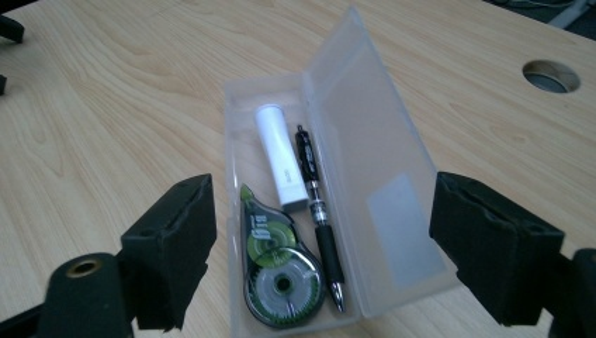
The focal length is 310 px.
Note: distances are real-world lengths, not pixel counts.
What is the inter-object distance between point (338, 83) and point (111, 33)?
30.0 cm

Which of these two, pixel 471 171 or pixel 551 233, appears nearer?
pixel 551 233

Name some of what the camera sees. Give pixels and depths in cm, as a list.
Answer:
- white tube (280, 155): 22.7 cm
- green tape roller (277, 265): 18.7 cm
- black pen (319, 217): 20.7 cm

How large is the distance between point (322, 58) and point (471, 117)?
0.142m

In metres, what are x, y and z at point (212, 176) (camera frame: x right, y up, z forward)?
(-0.067, -0.006, 0.244)

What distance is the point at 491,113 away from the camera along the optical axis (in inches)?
10.68

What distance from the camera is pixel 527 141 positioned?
0.252 meters

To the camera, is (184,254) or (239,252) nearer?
(184,254)

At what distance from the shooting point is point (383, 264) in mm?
174

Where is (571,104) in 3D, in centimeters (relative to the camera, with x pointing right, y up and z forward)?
(24.7, 5.7, 27.4)

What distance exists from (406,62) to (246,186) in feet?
0.700

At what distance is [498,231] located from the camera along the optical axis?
0.224 ft

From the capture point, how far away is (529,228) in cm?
6.4

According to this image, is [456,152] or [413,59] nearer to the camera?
[456,152]

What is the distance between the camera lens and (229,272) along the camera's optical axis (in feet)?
0.660

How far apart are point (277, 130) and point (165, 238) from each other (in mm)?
180

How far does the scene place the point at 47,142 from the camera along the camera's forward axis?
271 mm

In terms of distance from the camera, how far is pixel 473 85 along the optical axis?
0.957ft
